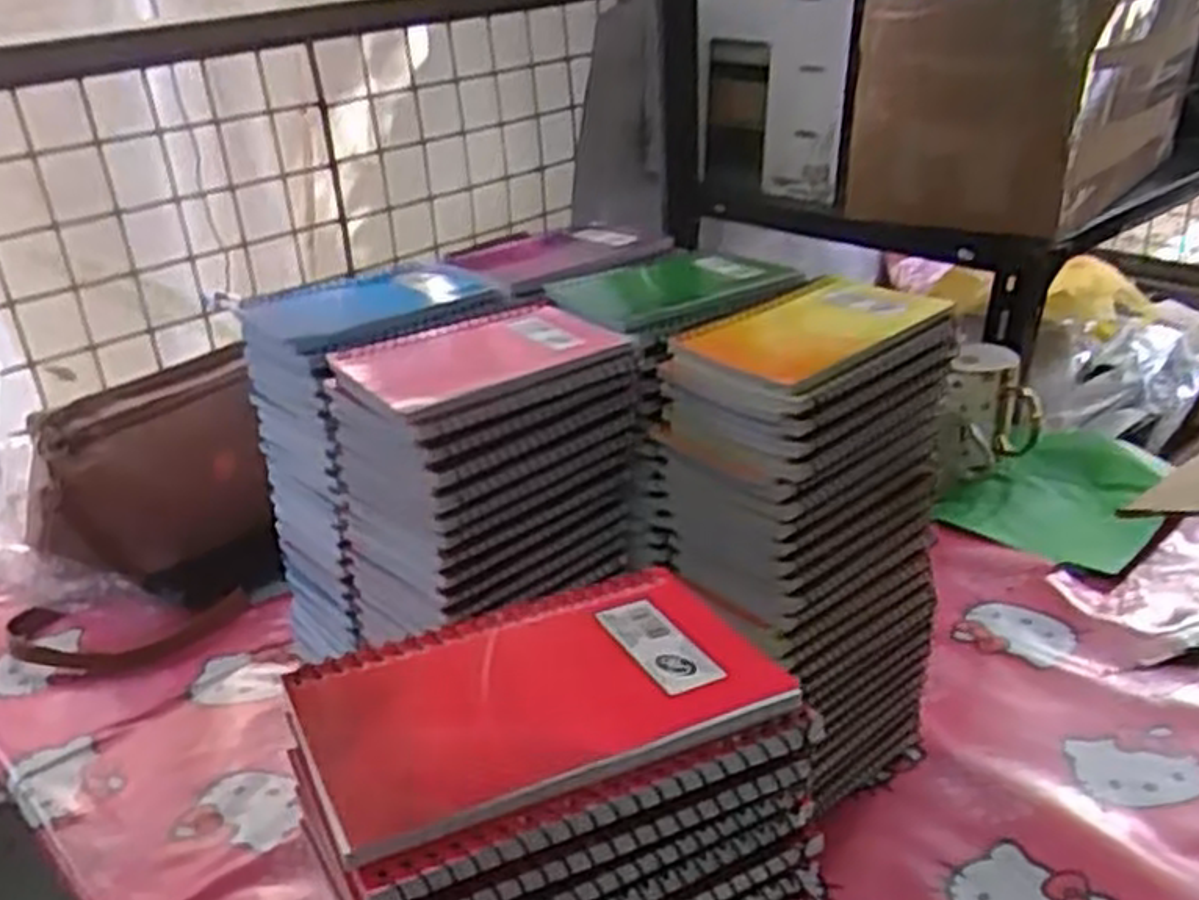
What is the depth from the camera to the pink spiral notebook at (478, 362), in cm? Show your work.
Edges: (351, 395), (606, 329)
Real size across the line of sight ≈ 13.3 cm
Size in the image = √((606 - 351)² + (395 - 329)²) = 263 px
Focal length ≈ 1100 px
Depth = focal length · real size / size in the image = 1100 · 13.3 / 263 = 55.6 cm
